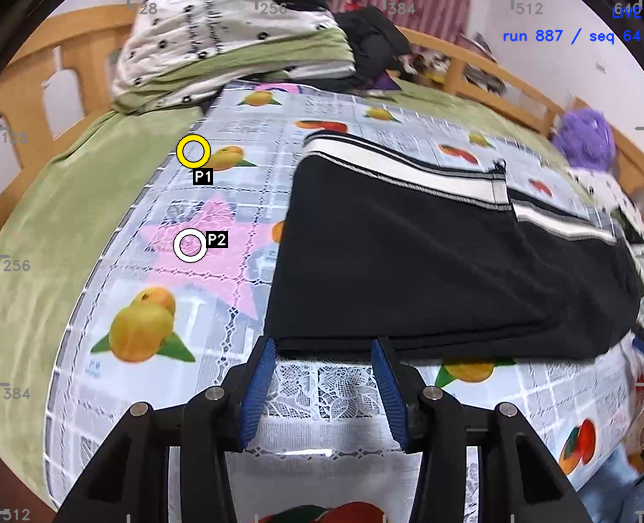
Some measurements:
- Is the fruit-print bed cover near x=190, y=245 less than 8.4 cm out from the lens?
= no
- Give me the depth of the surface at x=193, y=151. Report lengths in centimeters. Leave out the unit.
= 32.1
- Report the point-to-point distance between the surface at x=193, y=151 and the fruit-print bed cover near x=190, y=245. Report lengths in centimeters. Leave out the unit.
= 19.4
